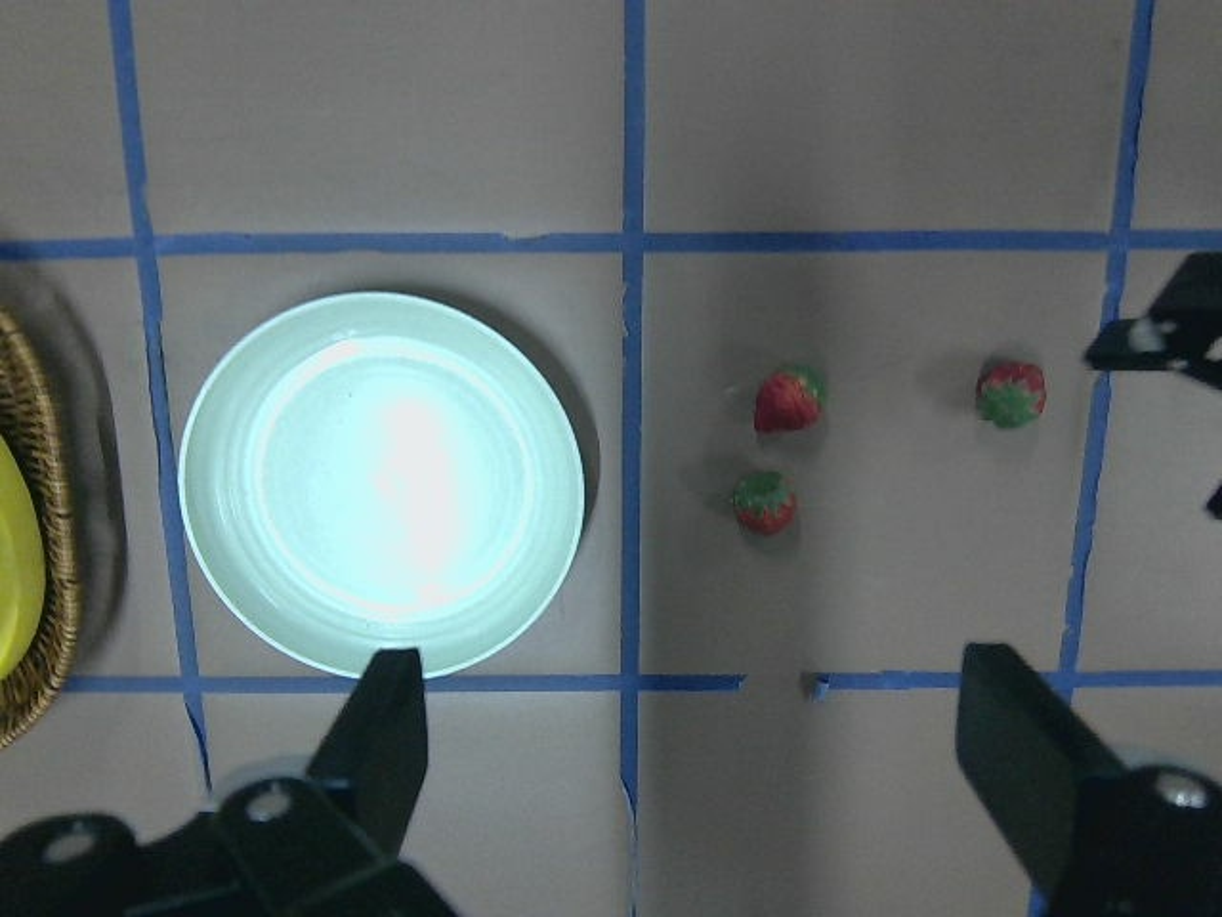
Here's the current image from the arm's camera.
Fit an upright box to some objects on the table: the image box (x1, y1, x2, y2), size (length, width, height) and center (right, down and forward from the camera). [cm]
- red strawberry: [976, 361, 1046, 430]; [3.0, 2.9, 3.2]; [19.3, -3.2, 43.5] cm
- red strawberry: [754, 365, 825, 432]; [3.5, 2.9, 2.2]; [8.9, -3.0, 44.1] cm
- red strawberry: [731, 472, 796, 535]; [3.0, 2.8, 2.7]; [7.6, 2.2, 45.1] cm

